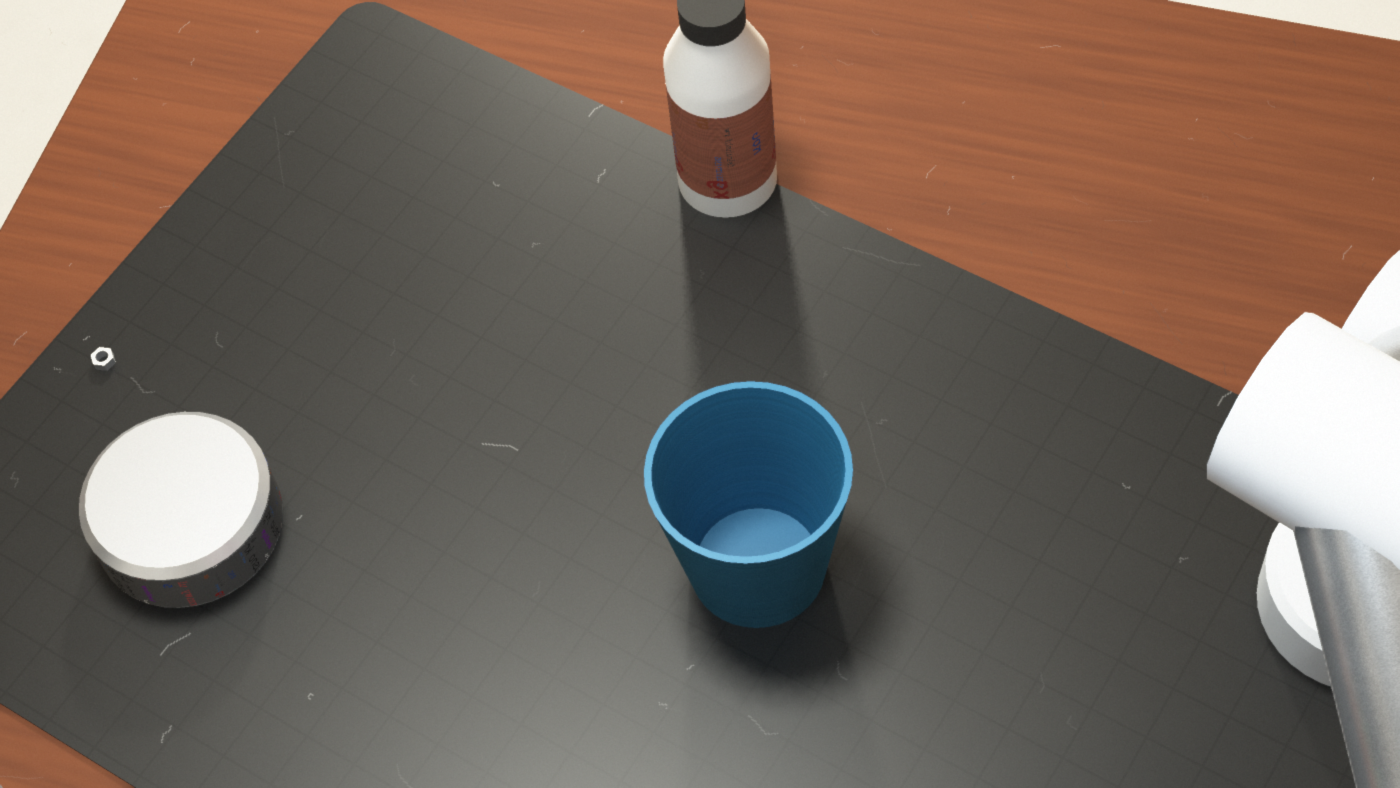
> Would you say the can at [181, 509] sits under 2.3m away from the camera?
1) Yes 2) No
1)
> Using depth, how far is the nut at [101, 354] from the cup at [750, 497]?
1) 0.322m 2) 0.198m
1)
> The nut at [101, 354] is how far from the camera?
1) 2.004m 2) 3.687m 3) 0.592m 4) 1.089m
4)
